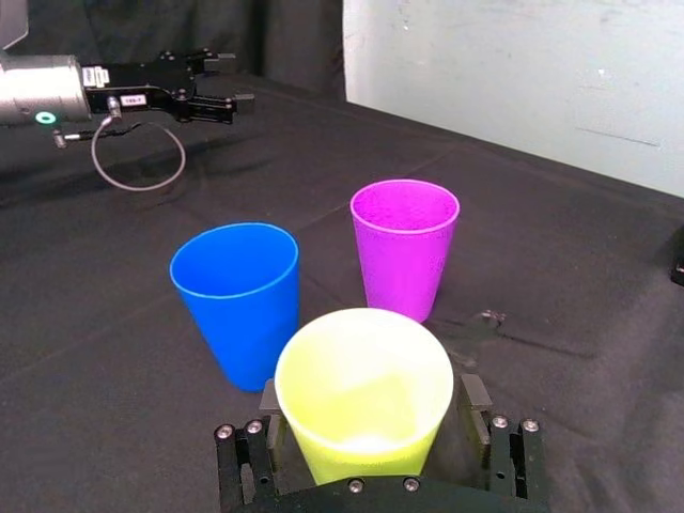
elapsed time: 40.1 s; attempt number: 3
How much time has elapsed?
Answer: 40.1 s
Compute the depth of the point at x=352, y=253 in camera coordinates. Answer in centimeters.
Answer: 35.0 centimeters
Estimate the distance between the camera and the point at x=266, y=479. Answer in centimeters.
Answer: 14.1 centimeters
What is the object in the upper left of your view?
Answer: It is a robot arm with a black gripper and a looped cable.
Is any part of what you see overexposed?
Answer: Yes, the inside of the cup nearest the camera is washed out by bright light.
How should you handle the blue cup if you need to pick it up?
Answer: Grip it gently around its sides so that you don't squash or tip it.
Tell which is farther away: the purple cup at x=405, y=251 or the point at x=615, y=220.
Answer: the point at x=615, y=220
